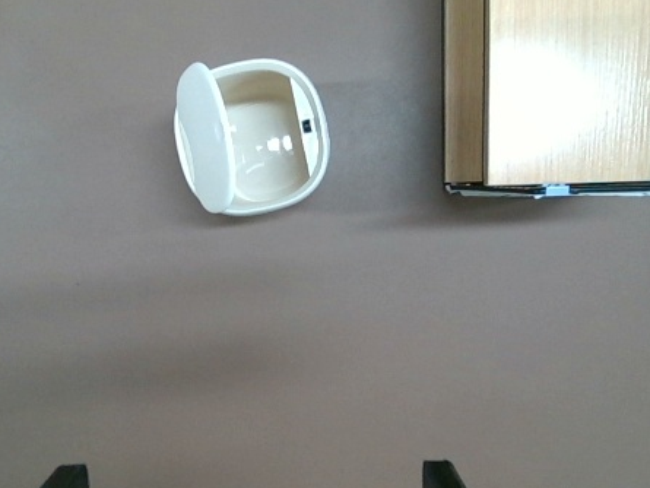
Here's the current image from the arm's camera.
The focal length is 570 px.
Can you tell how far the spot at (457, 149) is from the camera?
Estimated at 617 mm.
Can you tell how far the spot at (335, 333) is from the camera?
Estimated at 651 mm.
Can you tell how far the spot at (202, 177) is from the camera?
Estimated at 476 mm.
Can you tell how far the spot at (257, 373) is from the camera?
Estimated at 653 mm.
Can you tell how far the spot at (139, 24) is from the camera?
Estimated at 608 mm.
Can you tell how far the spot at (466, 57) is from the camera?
Estimated at 604 mm.
